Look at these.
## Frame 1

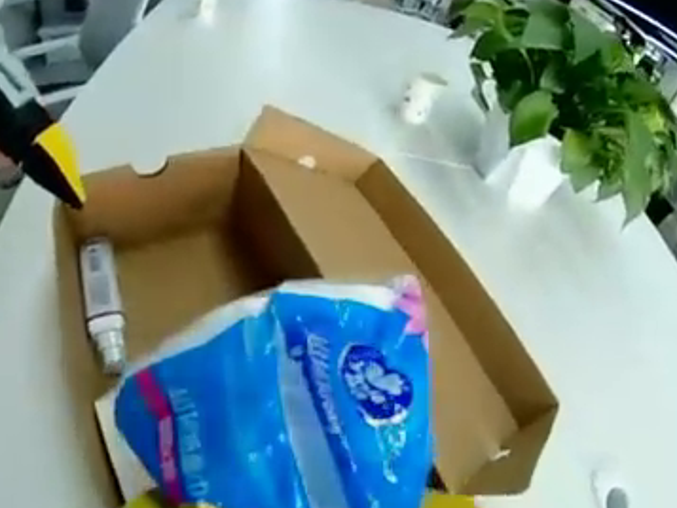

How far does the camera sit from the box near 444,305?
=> Around 34.7 cm.
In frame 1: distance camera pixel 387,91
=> 71.1 cm or so.
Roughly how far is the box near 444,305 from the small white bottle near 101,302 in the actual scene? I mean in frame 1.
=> Roughly 28.2 cm in a straight line.
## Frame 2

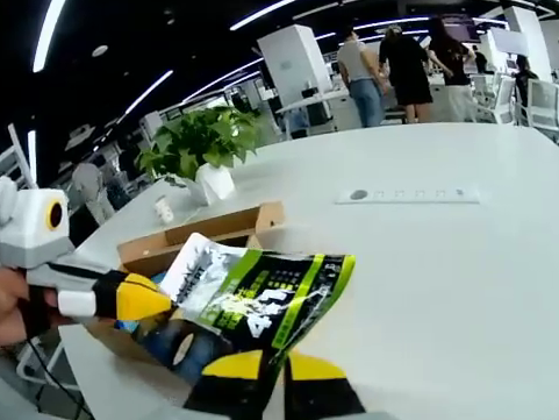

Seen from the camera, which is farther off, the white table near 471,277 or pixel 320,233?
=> It's pixel 320,233.
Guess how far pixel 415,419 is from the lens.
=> Roughly 12.6 cm.
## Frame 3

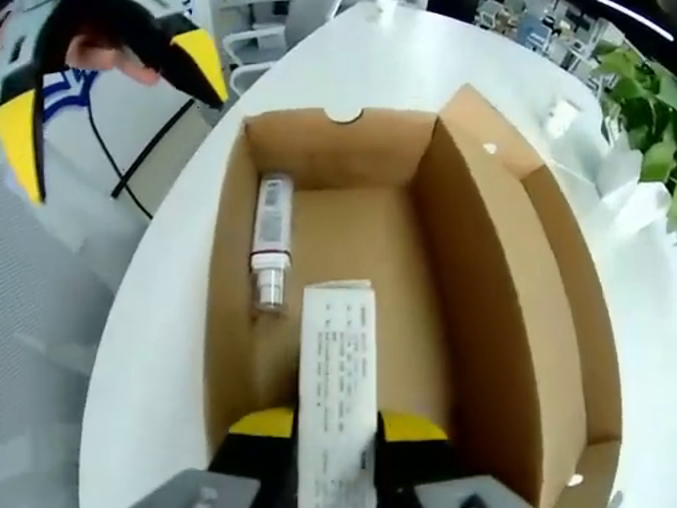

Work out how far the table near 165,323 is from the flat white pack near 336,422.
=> About 18.3 cm, straight-line.
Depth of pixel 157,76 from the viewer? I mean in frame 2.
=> The camera is 449.2 cm from pixel 157,76.
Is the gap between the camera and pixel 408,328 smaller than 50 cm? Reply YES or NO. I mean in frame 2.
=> YES.
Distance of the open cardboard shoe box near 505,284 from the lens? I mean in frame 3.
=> 13.9 cm from the camera.
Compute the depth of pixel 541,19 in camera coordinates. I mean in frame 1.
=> Roughly 34.8 cm from the viewpoint.
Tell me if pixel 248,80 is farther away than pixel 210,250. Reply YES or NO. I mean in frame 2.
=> YES.
